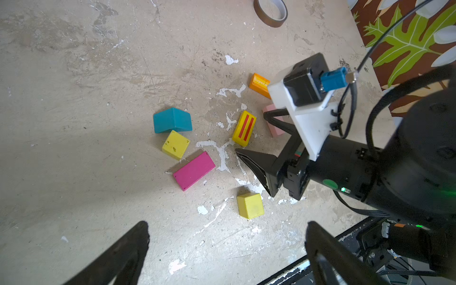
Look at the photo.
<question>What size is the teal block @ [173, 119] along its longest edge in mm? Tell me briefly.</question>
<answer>close to 57 mm</answer>
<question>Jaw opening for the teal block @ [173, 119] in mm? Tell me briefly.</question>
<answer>Just about 31 mm.</answer>
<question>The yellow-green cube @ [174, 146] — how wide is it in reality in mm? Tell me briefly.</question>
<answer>Around 30 mm across.</answer>
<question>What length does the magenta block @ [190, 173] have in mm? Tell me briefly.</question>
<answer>Best guess, 60 mm.</answer>
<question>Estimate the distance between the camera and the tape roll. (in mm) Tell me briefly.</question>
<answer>I'd say 394 mm.</answer>
